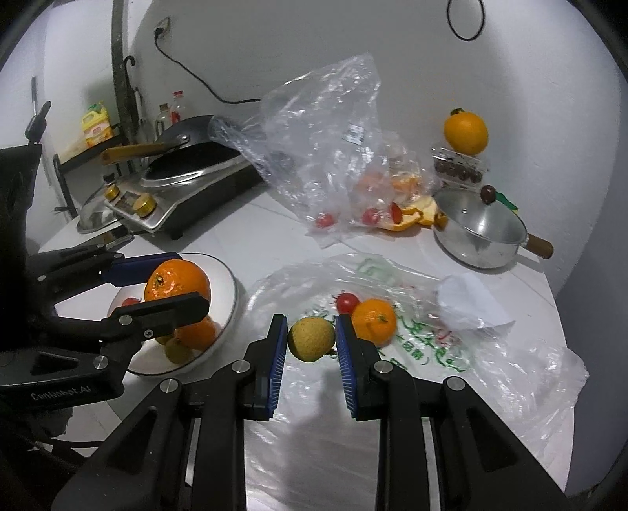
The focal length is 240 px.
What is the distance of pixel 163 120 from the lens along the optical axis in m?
0.664

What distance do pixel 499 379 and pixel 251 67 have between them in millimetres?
846

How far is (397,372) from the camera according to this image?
0.074 meters

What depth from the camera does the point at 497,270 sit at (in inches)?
11.54

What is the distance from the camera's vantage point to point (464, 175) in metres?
0.400

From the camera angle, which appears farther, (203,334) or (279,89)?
(279,89)

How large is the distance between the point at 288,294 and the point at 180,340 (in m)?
0.119

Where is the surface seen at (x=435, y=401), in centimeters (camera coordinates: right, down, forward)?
(4.2, 4.8, 6.2)

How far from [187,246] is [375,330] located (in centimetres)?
31.7

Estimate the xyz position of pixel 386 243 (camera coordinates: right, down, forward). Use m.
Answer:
(0.114, -0.021, 0.353)

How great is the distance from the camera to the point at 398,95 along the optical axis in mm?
450

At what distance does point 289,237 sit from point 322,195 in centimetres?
8.0

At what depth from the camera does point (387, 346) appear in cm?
22.1

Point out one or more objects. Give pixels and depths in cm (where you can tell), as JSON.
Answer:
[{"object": "red cherry tomato", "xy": [347, 302], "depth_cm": 24.1}, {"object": "loose small mandarin", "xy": [374, 318], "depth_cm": 20.6}, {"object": "rough skin", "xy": [311, 339], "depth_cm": 11.6}, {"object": "printed clear plastic bag", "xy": [432, 354]}]

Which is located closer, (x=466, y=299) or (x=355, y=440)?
(x=355, y=440)

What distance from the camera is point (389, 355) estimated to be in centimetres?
21.3

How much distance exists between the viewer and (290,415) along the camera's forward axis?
0.172 metres
